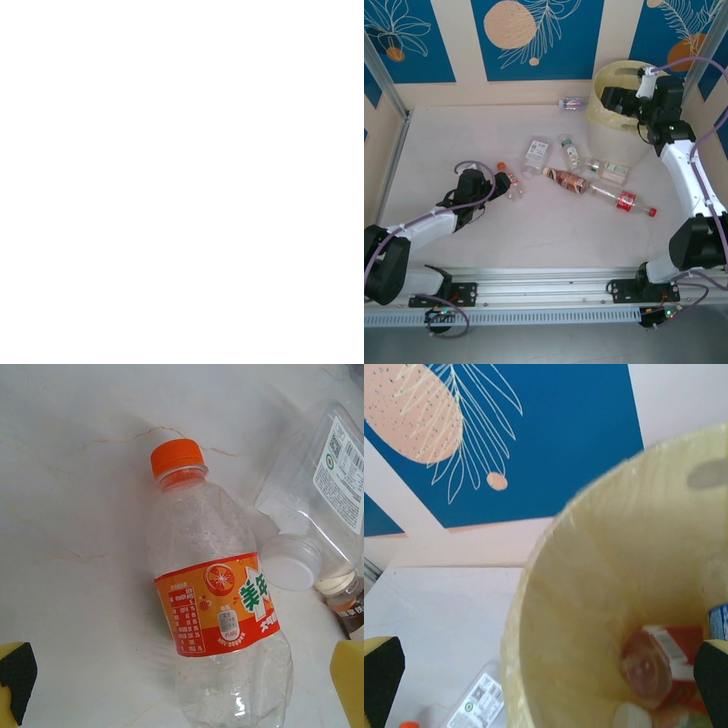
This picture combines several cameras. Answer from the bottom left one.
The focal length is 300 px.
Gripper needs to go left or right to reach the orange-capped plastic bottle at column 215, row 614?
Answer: That's right.
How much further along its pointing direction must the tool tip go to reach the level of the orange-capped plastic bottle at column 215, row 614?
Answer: Around 38 millimetres forward.
